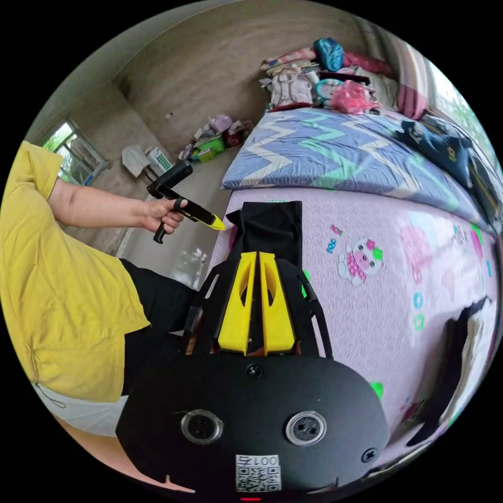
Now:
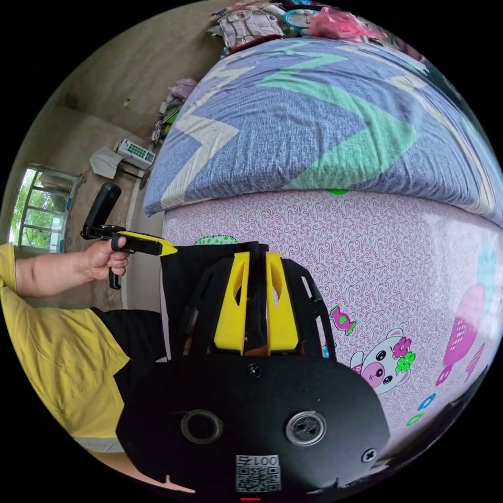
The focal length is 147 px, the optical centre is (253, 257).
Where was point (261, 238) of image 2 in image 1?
hidden
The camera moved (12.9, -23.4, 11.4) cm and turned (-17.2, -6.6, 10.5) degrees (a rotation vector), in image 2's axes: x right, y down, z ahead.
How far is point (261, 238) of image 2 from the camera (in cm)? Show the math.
In image 1: hidden, so can't triangulate
Depth ≈ 29.3 cm
